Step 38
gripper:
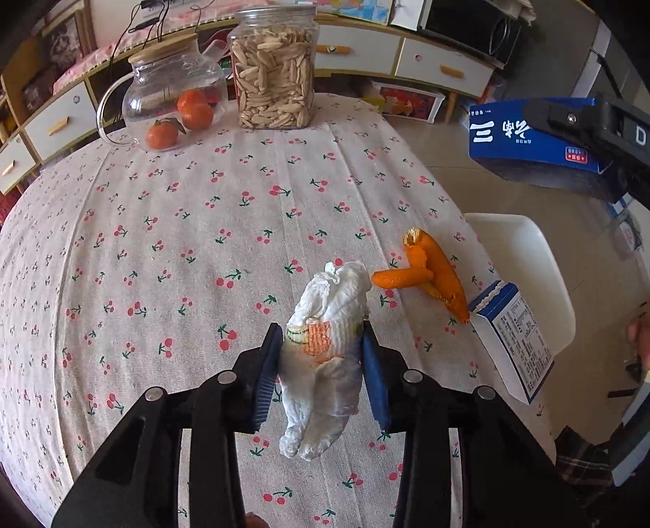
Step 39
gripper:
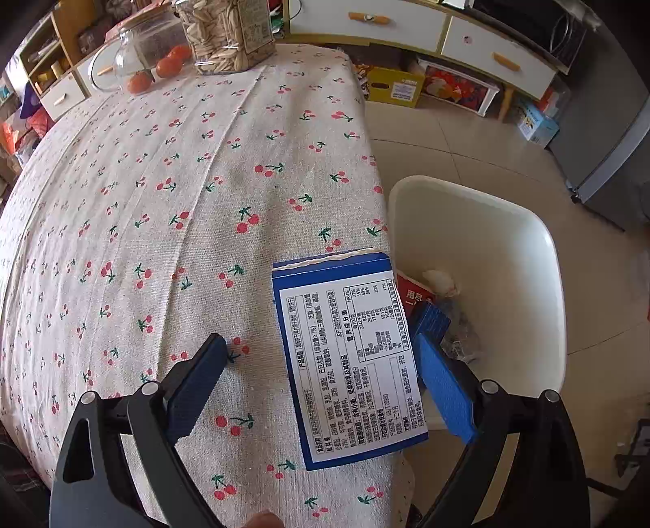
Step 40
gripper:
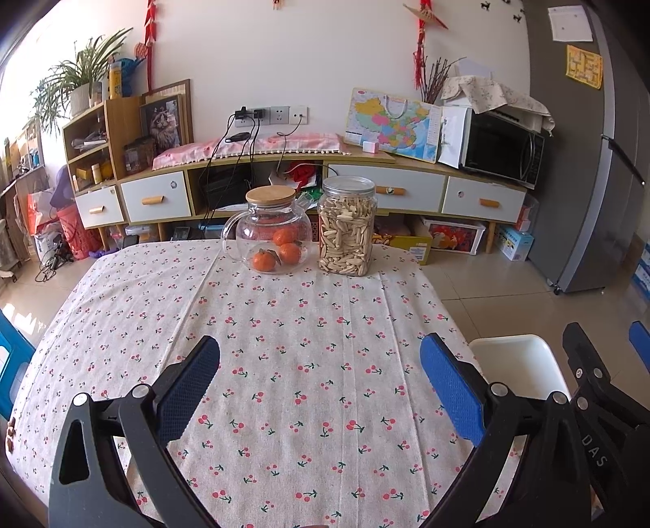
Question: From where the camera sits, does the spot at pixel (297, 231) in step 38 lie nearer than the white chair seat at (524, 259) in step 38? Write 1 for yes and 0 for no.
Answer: 1

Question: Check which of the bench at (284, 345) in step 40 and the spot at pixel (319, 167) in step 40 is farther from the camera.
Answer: the spot at pixel (319, 167) in step 40

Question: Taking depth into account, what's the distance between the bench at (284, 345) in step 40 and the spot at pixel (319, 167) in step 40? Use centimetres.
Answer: 79.4 cm

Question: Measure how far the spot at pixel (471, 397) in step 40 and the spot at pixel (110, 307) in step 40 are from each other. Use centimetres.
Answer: 50.6 cm

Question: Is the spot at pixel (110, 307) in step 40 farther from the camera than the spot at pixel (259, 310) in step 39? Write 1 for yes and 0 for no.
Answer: 1

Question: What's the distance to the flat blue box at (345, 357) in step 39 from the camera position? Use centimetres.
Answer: 10.1 cm

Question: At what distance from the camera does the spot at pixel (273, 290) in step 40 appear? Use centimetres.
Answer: 39.3 cm

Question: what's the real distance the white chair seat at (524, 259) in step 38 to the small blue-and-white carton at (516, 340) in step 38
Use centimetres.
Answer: 30.3 cm

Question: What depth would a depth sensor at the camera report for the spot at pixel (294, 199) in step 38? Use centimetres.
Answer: 20.7 cm

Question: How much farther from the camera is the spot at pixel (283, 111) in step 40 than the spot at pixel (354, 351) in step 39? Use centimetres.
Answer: 86.7 cm

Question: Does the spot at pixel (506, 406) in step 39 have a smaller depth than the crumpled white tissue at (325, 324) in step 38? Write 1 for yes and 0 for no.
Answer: 1

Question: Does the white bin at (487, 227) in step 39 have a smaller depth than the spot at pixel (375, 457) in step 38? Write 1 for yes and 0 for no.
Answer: 0

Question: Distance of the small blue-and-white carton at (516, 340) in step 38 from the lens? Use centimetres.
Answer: 14.9 cm

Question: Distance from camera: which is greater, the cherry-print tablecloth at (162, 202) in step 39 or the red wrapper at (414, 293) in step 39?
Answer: the red wrapper

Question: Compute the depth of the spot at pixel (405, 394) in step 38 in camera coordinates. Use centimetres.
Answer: 7.0 cm

